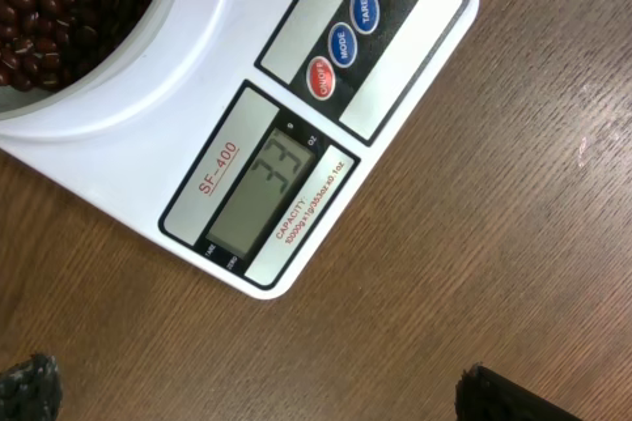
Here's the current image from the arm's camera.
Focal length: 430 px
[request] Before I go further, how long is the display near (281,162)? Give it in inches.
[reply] It's 2.0 inches long.
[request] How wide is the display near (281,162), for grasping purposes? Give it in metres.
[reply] I'd estimate 0.019 metres.
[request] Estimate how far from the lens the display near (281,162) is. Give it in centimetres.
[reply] Roughly 17.0 centimetres.
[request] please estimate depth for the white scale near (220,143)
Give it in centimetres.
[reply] I'd estimate 16.5 centimetres.
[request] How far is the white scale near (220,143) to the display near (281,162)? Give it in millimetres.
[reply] Somewhere around 25 millimetres.
